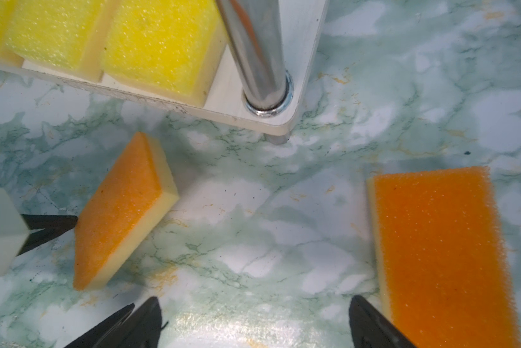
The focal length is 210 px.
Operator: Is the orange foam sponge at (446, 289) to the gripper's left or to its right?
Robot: Right
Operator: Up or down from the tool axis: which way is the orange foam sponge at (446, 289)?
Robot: Down
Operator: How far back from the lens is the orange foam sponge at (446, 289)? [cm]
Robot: About 13.6 cm
